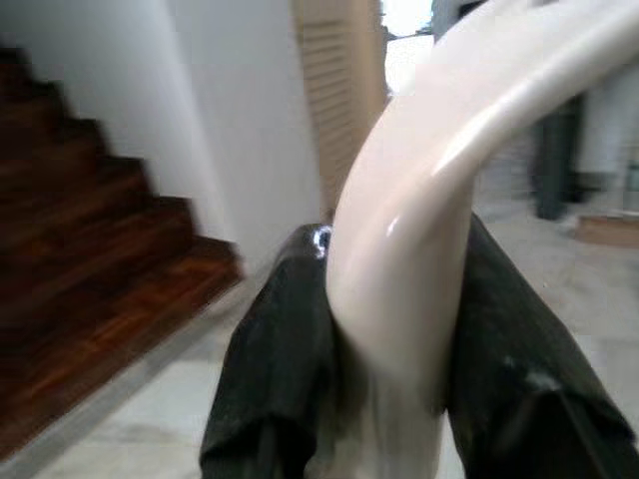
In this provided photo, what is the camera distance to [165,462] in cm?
89.4

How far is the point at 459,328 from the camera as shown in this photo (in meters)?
0.062

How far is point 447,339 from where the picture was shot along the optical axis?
63mm

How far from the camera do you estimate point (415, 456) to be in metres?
0.076

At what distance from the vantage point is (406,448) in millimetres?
74

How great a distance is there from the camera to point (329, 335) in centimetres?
6.1

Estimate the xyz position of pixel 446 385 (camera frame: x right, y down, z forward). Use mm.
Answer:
(21, 26, 68)

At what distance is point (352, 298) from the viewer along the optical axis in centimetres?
5.9

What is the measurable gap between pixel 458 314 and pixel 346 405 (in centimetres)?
2.4

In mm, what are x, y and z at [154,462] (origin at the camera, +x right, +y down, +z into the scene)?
(-373, 522, 896)

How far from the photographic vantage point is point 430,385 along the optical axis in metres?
0.066

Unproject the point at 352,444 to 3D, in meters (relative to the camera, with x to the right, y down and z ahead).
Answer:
(0.006, 0.038, 0.072)

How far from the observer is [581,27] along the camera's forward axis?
0.228 feet
